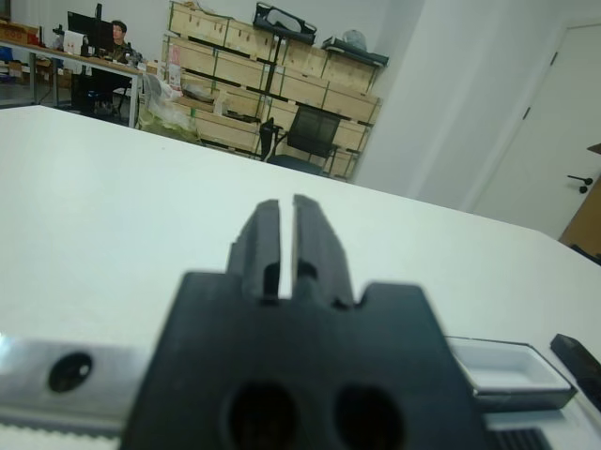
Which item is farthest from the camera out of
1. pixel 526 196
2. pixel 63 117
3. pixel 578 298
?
pixel 526 196

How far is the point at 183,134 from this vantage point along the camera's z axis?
2.461 meters

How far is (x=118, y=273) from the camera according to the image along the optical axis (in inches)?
8.52

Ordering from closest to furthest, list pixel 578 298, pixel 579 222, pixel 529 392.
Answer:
pixel 529 392 < pixel 578 298 < pixel 579 222

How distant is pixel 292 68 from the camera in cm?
270.5

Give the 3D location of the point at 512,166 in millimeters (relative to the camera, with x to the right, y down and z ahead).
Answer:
(1663, -447, 2021)

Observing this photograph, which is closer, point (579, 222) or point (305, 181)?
point (305, 181)

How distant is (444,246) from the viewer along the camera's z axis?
0.482 m

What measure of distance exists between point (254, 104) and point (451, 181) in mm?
1986

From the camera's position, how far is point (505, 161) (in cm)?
208.8

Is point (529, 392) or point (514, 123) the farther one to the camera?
point (514, 123)

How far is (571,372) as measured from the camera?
24.3 centimetres

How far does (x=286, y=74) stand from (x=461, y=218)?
250.4 centimetres

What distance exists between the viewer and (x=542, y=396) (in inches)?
7.55

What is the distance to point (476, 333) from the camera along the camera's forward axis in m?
0.271

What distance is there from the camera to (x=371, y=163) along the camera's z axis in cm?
255.6

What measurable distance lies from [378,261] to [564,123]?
2.236 metres

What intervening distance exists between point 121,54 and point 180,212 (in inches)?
141.32

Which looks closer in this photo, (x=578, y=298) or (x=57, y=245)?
(x=57, y=245)

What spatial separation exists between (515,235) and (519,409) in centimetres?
67.0

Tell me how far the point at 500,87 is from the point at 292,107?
172.6 cm

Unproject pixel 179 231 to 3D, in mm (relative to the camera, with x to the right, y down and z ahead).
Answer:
(-114, 4, 296)

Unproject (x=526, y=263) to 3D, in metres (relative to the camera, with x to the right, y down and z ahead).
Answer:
(0.455, 0.070, 0.520)
